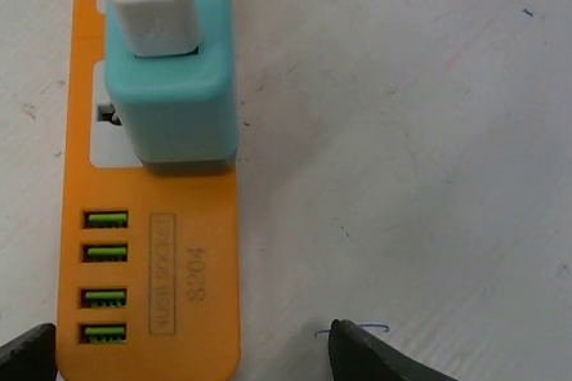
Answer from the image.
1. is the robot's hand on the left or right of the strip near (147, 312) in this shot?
Right.
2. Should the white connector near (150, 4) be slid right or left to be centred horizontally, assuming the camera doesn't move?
Right.
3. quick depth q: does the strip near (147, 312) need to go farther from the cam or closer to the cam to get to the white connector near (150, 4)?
Closer.
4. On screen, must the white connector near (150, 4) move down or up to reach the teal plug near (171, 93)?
Down.
